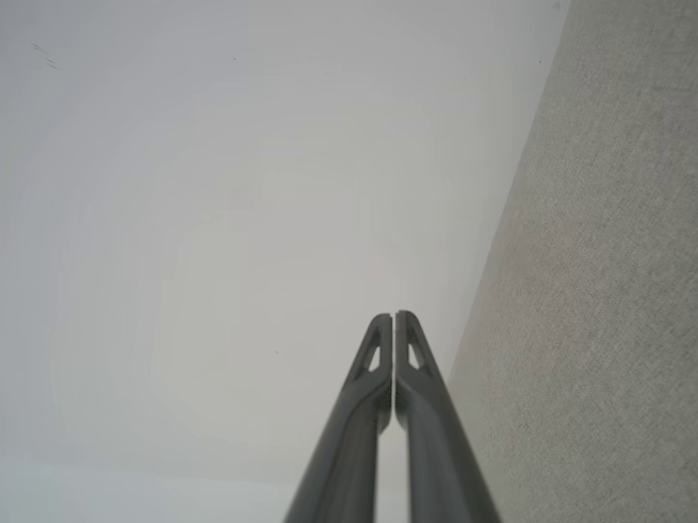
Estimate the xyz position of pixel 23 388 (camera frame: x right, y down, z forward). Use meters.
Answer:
(-0.584, 0.230, 0.688)

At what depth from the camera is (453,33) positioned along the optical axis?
434mm

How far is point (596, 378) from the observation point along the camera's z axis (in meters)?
0.193

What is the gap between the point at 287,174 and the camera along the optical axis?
1.692ft

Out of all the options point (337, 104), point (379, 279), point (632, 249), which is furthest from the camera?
point (379, 279)

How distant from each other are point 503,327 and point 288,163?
0.352 m

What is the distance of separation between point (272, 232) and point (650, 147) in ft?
1.542

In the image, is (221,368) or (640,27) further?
(221,368)

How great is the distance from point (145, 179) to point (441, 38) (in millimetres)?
432

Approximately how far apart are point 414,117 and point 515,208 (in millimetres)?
206

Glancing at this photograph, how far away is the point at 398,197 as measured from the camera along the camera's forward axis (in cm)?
52.3

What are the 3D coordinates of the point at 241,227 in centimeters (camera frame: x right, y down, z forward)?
(-15.8, -5.0, 55.3)

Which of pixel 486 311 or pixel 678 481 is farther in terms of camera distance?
pixel 486 311

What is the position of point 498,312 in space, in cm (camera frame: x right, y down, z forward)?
(14.8, 5.1, 34.6)

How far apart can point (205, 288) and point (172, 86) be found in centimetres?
29.2

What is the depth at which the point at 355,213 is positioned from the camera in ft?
1.759

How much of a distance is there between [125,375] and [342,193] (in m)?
0.508

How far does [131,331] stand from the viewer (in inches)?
24.89

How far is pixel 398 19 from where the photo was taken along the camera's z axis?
429 mm

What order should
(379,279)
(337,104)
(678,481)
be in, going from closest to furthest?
(678,481), (337,104), (379,279)

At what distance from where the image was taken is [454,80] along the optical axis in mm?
457

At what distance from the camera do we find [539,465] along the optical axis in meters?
0.242

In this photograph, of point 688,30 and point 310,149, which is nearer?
point 688,30
